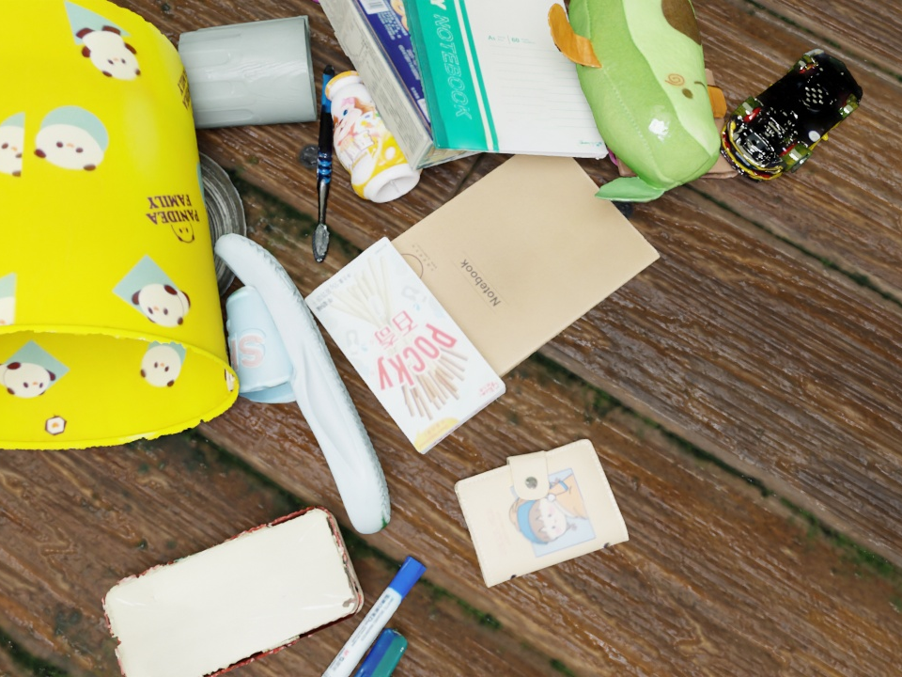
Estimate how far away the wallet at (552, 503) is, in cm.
65.9
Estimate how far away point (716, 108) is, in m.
0.728
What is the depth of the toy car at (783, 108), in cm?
74.1
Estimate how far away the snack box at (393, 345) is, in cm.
68.3
